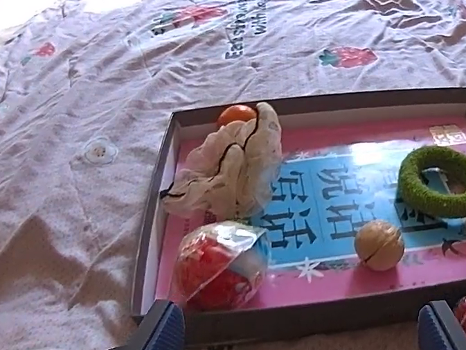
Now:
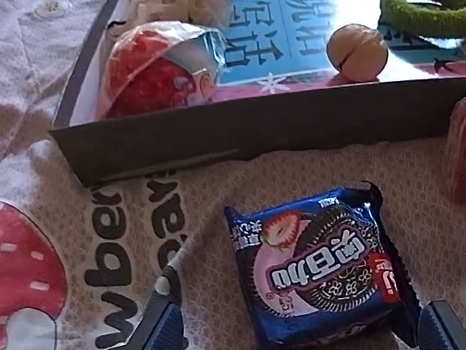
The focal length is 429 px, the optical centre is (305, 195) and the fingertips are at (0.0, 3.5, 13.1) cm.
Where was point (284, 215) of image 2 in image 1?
out of view
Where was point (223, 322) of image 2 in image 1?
out of view
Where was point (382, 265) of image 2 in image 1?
out of view
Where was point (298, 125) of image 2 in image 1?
[332, 319]
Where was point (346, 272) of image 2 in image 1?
out of view
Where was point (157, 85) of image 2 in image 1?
[222, 290]
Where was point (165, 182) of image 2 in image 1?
out of view
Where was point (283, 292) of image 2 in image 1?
out of view
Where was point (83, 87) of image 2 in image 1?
[147, 263]
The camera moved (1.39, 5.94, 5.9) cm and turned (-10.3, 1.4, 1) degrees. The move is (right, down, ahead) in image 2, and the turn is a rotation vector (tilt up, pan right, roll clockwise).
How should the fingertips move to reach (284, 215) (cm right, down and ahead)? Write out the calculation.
Same point in image 1: out of view, so can't triangulate
Estimated depth: about 15.9 cm
Right of the camera = (x - centre x) * depth / focal length = (284 - 305) * 15.9 / 429 = -0.8 cm
Down from the camera = (y - centre y) * depth / focal length = (215 - 195) * 15.9 / 429 = 0.7 cm
Offset = (right, down, depth) - fingertips = (-0.8, 0.7, 15.9) - (0.0, 3.5, 13.1) = (-0.8, -2.8, 2.8) cm
Between the fingers? no
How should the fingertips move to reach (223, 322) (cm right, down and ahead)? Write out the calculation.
Same point in image 1: out of view, so can't triangulate
Estimated depth: about 15.7 cm
Right of the camera: about -3.1 cm
Down from the camera: about 4.9 cm
Offset = (right, down, depth) - fingertips = (-3.1, 4.9, 15.7) - (0.0, 3.5, 13.1) = (-3.1, 1.4, 2.6) cm
Between the fingers? no
